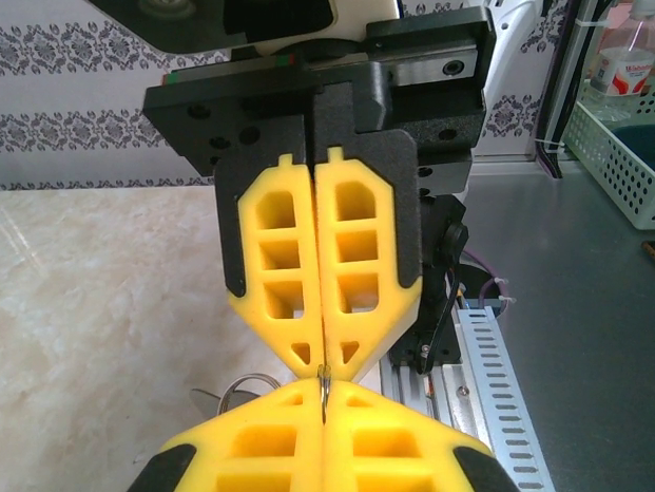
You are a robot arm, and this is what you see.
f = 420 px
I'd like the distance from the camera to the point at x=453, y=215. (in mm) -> About 381 mm
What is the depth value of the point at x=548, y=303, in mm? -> About 465 mm
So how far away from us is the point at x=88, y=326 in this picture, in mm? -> About 470 mm
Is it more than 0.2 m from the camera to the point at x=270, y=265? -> No
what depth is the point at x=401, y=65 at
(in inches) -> About 4.6 in
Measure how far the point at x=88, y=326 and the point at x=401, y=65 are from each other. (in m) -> About 0.484 m
